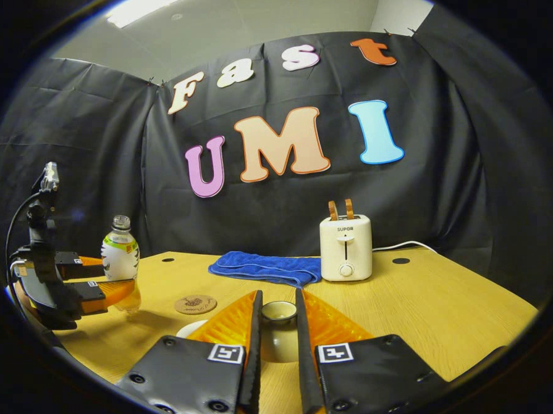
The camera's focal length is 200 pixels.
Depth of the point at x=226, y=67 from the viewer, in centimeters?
I'd estimate 96.0 cm.
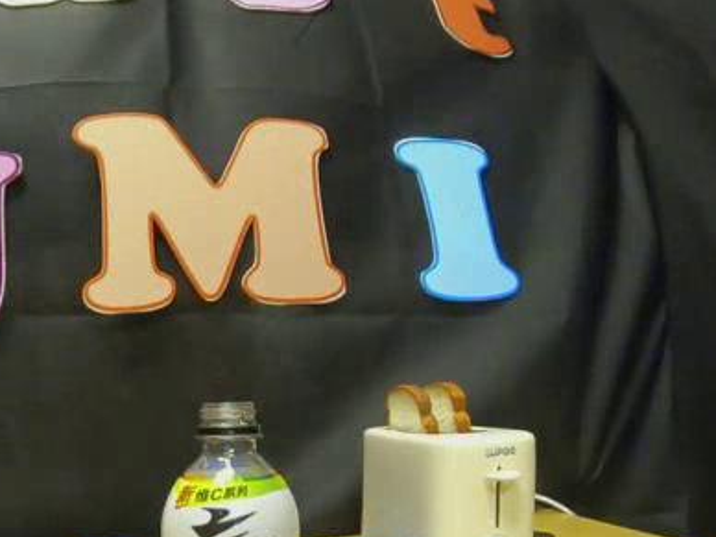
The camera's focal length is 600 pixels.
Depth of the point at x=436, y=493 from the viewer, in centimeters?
I'd estimate 51.2 cm.
